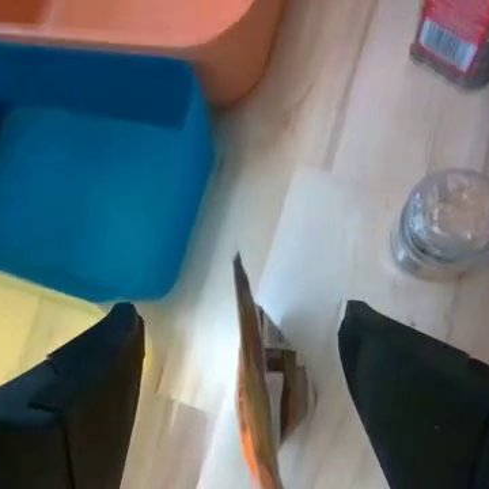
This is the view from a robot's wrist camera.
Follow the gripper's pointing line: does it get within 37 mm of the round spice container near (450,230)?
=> no
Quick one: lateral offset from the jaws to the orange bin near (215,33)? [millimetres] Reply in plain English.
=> The lateral move that lines the hand up with the orange bin is 3 mm left.
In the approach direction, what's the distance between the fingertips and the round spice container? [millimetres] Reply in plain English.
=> Along the gripper's pointing direction, the round spice container lies ahead of the fingertips by 72 mm.
